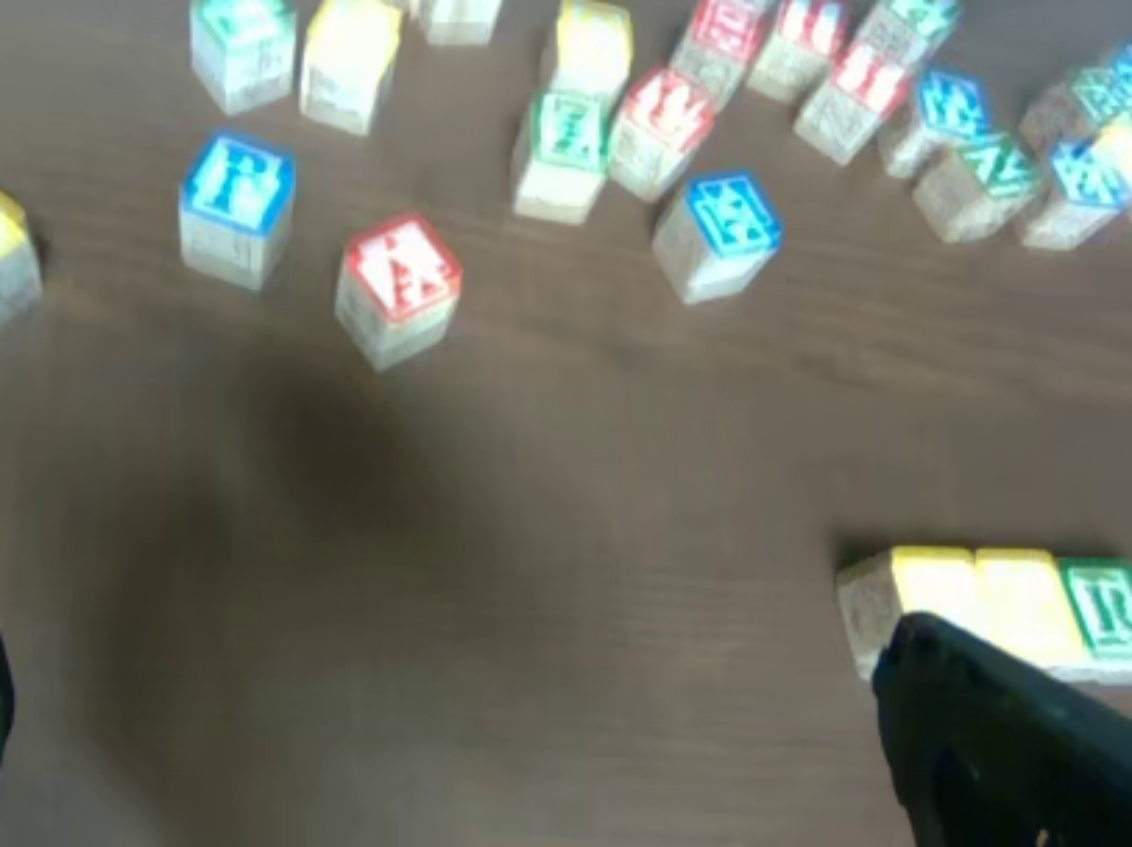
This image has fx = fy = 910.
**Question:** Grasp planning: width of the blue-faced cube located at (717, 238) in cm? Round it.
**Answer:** roughly 4 centimetres

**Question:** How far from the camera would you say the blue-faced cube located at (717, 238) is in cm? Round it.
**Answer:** That's 33 centimetres.

